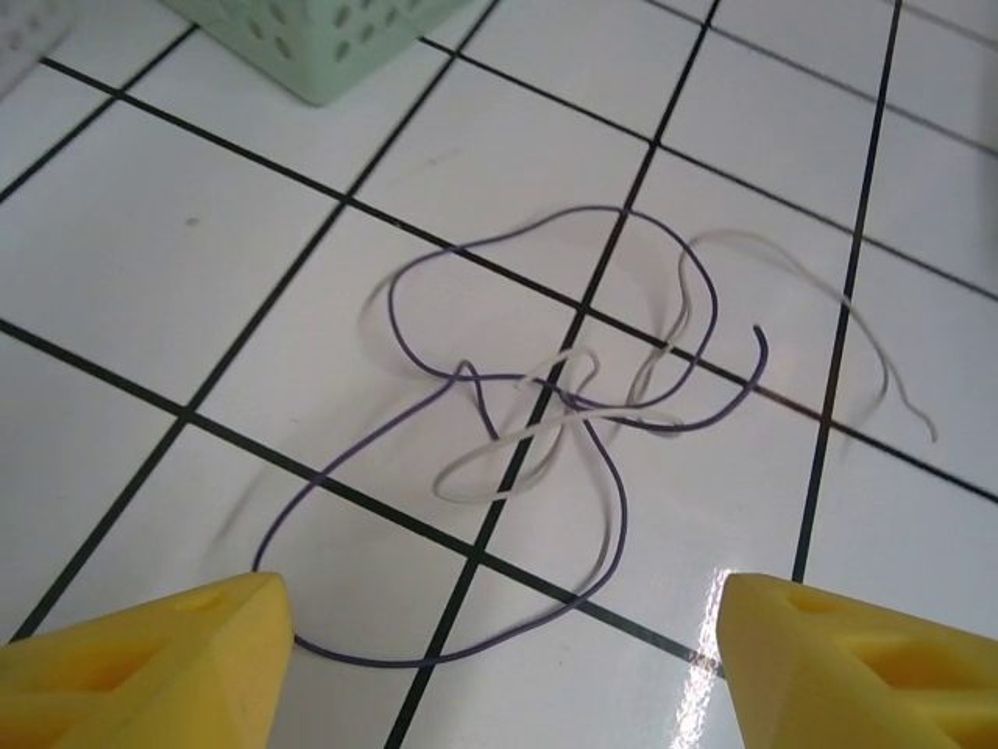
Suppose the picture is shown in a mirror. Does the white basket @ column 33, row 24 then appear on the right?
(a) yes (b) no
a
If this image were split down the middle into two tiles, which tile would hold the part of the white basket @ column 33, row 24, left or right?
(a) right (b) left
b
